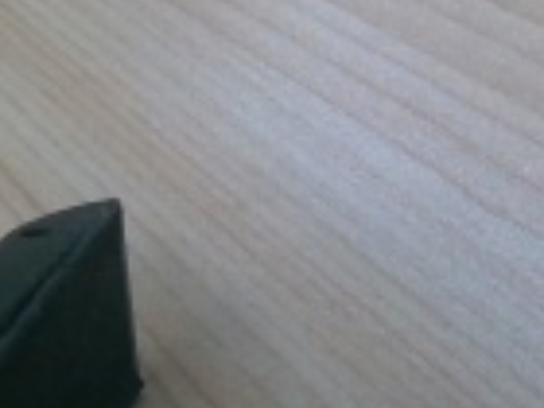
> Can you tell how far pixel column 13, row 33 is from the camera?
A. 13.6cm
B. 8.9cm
A
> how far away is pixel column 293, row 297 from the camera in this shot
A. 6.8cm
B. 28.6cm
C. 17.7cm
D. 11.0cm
D
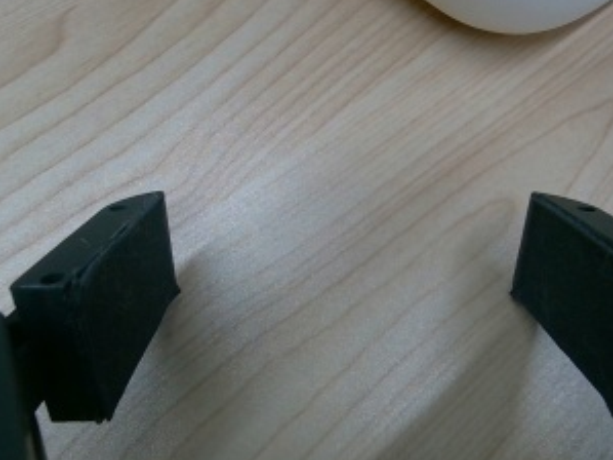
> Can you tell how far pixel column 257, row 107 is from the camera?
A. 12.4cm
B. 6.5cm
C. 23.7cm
A
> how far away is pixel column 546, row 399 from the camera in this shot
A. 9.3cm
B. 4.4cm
A
